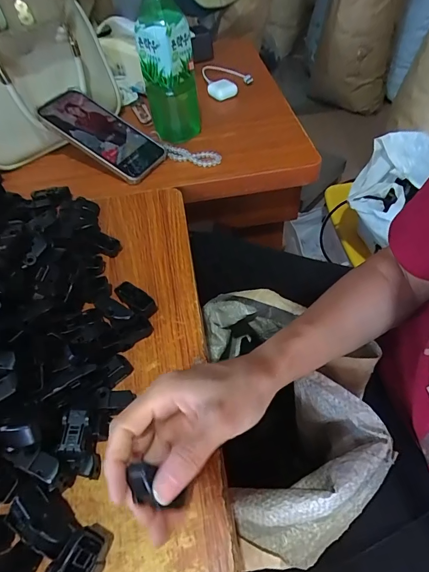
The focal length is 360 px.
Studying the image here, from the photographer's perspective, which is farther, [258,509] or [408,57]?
[408,57]

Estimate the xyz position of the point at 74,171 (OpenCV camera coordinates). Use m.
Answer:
(-0.199, -0.164, 0.522)

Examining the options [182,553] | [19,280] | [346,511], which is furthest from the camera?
[19,280]

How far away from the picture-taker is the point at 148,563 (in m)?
0.242

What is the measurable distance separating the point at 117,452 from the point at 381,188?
0.706 metres

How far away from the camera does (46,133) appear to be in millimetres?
502

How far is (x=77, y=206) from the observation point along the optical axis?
1.447ft

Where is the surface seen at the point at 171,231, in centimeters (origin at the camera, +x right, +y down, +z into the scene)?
(-5.0, -6.5, 42.9)

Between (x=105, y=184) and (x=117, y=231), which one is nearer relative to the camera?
(x=117, y=231)

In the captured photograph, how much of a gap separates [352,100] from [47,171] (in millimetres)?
1462

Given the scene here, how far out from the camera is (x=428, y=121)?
1.018 metres

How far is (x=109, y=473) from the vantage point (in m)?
0.212

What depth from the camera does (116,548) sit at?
0.248 meters

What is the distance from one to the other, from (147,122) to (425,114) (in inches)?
34.43

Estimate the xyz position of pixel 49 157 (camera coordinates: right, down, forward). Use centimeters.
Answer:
(-24.4, -19.0, 54.2)

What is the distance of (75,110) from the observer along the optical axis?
50.8cm

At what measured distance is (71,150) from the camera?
53.3 centimetres

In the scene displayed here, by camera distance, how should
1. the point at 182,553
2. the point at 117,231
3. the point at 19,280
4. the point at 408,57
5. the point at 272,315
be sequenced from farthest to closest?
the point at 408,57 > the point at 272,315 > the point at 117,231 > the point at 19,280 > the point at 182,553

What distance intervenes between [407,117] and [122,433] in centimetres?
120.9

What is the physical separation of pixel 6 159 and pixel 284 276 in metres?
0.430

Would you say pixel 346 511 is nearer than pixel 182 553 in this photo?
No

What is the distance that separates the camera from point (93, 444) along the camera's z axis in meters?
0.289

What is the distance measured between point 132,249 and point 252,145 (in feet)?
0.828
